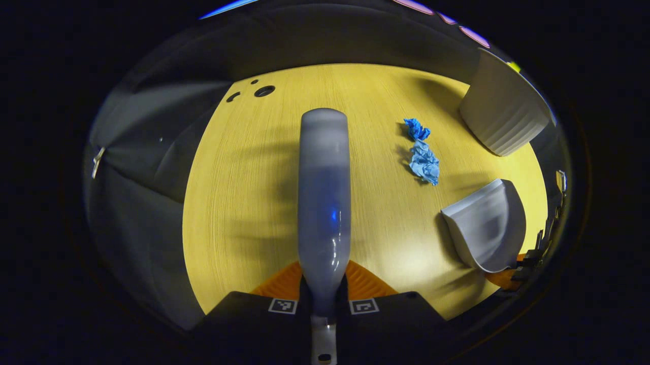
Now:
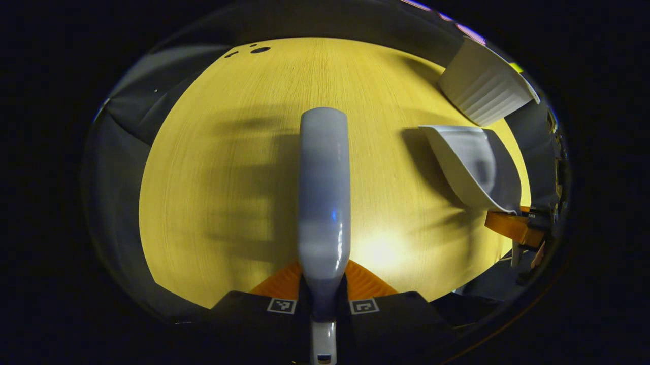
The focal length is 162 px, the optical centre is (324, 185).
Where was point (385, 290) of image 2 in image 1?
on the gripper
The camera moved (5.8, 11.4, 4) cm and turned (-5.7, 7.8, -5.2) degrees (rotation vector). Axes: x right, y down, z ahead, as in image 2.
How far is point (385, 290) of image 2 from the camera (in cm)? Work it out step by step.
Match in image 1: it moves with the camera, so can't triangulate
Depth by eye ≈ 7.8 cm
